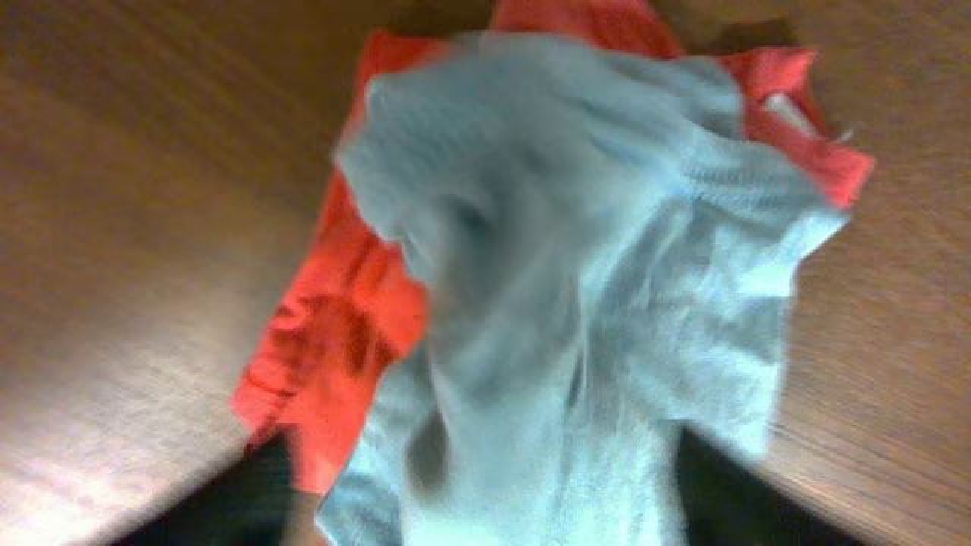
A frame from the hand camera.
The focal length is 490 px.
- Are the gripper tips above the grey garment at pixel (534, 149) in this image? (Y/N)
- N
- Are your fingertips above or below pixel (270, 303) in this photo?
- below
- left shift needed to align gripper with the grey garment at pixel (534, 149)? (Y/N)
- N
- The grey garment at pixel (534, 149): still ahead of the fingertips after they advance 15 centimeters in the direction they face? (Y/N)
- N
